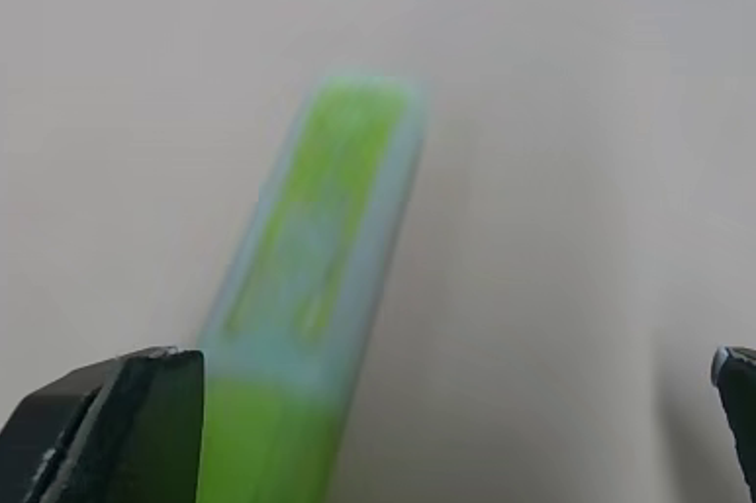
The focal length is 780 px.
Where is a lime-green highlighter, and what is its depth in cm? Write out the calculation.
Pixel: (286, 333)
Edges: (200, 340), (353, 381)
Size in the image = sqrt((353 - 200)**2 + (381 - 340)**2) = 158 px
True size ~ 2.5 cm
Distance = focal length * true size / size in the image = 780 * 2.5 / 158 = 12.3 cm
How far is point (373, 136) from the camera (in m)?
0.144
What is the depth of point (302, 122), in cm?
15.8
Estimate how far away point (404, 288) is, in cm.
13.1
